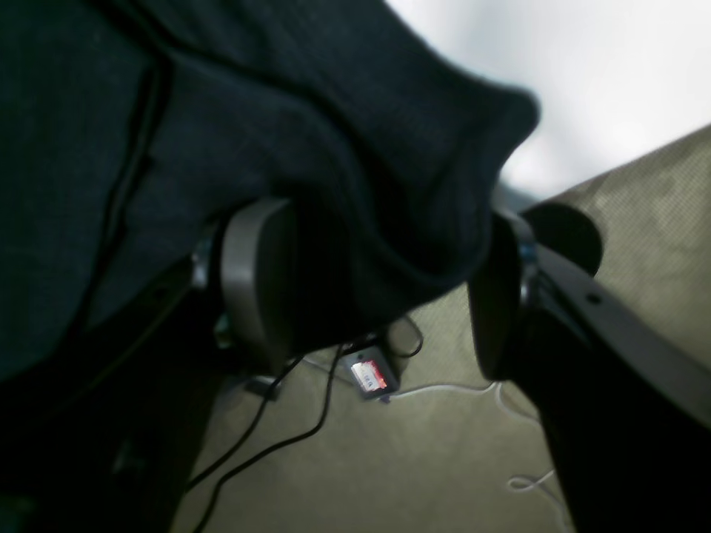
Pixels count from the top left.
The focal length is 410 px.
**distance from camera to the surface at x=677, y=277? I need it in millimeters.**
Approx. 776 millimeters

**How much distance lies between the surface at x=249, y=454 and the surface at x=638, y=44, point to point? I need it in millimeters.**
Approx. 1232 millimeters

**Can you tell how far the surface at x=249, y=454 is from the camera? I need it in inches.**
Approx. 44.6 inches

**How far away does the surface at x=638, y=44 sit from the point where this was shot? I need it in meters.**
Approx. 0.111 meters

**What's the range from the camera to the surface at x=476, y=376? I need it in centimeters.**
Approx. 93.0 centimeters

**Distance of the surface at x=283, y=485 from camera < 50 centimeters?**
No

